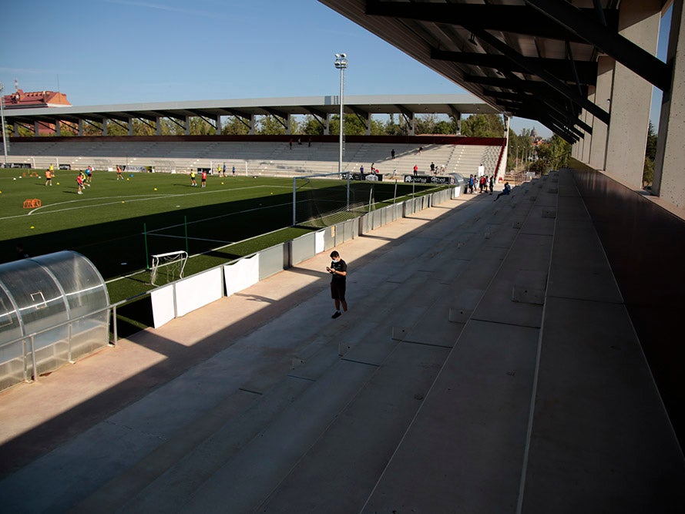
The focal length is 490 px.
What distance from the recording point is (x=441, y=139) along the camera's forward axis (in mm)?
62153

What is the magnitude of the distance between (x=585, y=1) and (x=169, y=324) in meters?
11.5

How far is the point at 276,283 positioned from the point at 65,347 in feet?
21.4

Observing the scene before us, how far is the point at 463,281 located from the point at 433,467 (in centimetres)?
713

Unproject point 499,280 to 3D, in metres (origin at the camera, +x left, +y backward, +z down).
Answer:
(-2.61, -8.19, 0.38)

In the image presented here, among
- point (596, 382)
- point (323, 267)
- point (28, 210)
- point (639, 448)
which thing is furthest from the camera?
point (28, 210)

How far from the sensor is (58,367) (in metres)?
8.99

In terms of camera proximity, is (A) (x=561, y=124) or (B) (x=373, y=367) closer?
(B) (x=373, y=367)

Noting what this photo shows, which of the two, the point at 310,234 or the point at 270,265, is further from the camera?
the point at 310,234

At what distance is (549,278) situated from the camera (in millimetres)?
6877

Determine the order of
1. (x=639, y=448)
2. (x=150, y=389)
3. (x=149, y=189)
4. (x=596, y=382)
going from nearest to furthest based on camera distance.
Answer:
1. (x=639, y=448)
2. (x=596, y=382)
3. (x=150, y=389)
4. (x=149, y=189)

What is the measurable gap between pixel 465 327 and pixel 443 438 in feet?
8.03

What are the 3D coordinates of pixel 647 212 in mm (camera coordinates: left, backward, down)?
(-3007, -4883, -441)

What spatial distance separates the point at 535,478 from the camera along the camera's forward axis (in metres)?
2.93

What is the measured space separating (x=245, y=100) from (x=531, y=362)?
63.3m

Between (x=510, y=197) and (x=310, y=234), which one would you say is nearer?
(x=310, y=234)

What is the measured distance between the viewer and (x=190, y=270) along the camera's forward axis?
1527cm

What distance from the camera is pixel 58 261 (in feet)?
31.4

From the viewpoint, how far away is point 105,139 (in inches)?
3024

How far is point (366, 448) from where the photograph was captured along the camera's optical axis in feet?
13.6

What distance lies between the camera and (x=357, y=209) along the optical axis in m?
26.9

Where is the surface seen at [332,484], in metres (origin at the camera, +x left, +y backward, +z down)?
(0.08, -3.73, 1.73)

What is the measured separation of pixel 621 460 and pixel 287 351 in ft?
23.7
